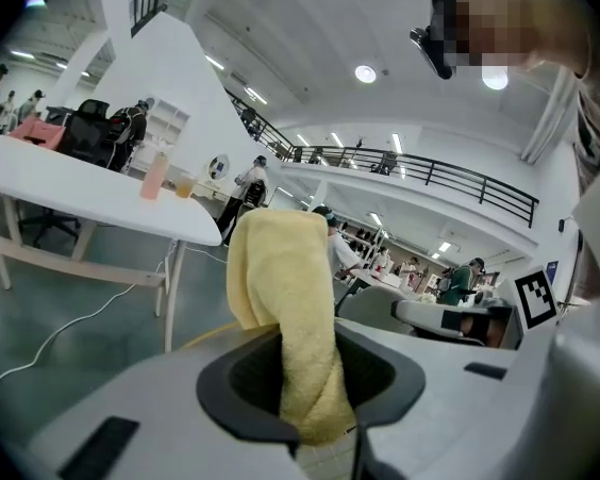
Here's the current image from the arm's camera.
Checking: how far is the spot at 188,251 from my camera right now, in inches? Its depth is about 67.3 inches.
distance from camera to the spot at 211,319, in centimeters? The camera is 96.8 centimeters from the spot at 211,319.
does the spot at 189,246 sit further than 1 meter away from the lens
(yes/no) yes
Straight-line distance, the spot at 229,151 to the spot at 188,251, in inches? My estimate is 103.9 inches.
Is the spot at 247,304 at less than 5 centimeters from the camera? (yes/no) no
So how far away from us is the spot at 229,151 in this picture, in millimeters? Roughly 3229 millimeters from the viewpoint.
